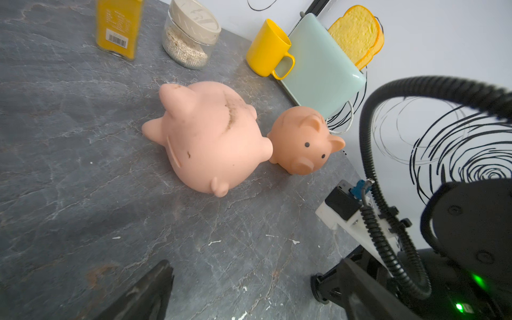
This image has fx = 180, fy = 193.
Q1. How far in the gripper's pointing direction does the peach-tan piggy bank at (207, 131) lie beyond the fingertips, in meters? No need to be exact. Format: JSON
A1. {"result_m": 0.08}

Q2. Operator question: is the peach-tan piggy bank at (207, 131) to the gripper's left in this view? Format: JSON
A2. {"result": true}

